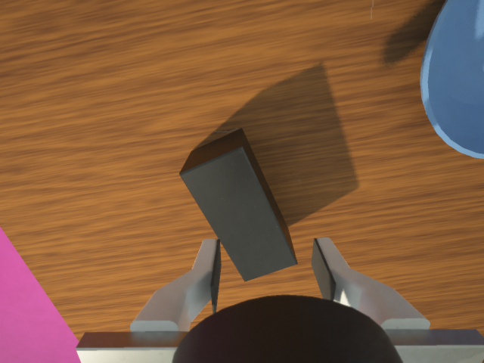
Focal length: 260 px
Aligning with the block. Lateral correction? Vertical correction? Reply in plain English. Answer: Roughly 0.014 m to the left and 0.002 m up.
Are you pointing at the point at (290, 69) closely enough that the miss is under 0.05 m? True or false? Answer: false
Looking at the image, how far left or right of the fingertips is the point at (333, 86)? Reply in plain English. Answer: It's 0.051 m to the right.
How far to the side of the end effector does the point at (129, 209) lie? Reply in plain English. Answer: Close to 0.107 m to the left.
